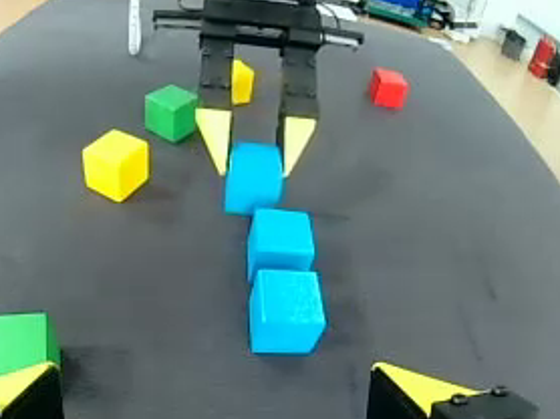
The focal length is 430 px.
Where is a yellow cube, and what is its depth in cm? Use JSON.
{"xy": [117, 160], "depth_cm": 24.8}
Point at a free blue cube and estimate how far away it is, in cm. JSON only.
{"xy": [254, 174], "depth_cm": 23.8}
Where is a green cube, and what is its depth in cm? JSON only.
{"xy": [170, 105], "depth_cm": 30.2}
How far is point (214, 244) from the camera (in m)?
0.250
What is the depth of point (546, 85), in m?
3.182
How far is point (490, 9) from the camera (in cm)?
368.8
